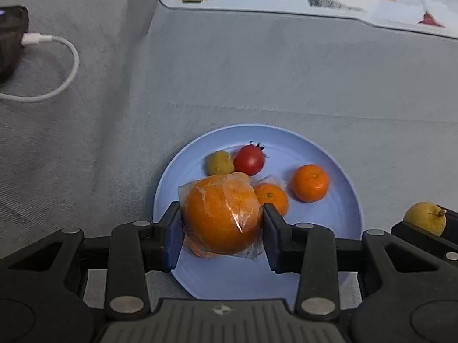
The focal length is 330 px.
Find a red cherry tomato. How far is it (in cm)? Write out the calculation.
Pixel: (249, 159)
Edges: (237, 153), (264, 163)
Apparent span = √((264 − 237)² + (163 − 153)²) = 29 px
True span ≈ 2.9 cm
Distance = focal length × true span ÷ apparent span = 330 × 2.9 ÷ 29 = 33.0 cm
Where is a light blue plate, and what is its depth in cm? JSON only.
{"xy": [217, 278], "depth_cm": 26.7}
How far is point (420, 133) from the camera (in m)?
0.402
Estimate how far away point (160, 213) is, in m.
0.279
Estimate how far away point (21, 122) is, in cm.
19.6
